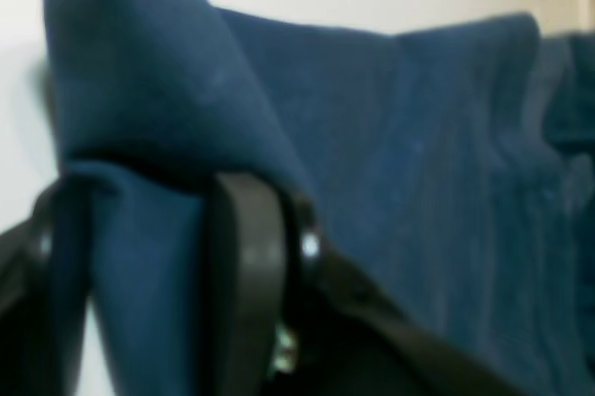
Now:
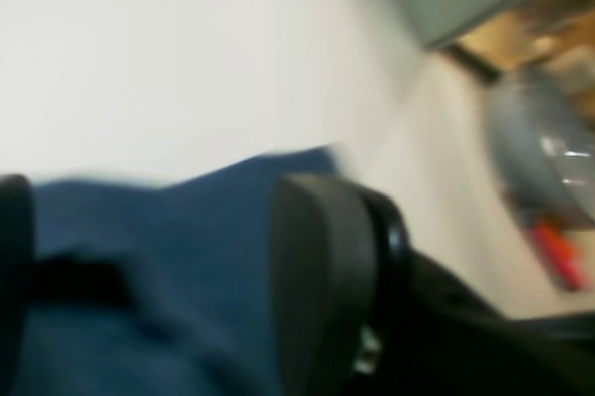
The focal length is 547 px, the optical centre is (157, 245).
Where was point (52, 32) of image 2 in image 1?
out of view
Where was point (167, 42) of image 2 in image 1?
out of view
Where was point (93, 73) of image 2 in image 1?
out of view
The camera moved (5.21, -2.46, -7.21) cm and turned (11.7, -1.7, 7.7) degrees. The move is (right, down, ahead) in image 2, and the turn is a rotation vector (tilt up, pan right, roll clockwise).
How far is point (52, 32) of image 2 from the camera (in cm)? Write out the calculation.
Same point in image 1: out of view, so can't triangulate
Estimated depth ≈ 26.1 cm
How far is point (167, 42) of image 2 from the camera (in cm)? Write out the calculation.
Same point in image 1: out of view, so can't triangulate
Estimated depth ≈ 31.2 cm
